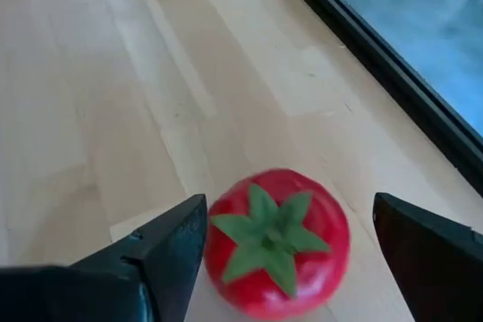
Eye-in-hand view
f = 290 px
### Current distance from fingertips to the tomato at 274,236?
about 0.5 in

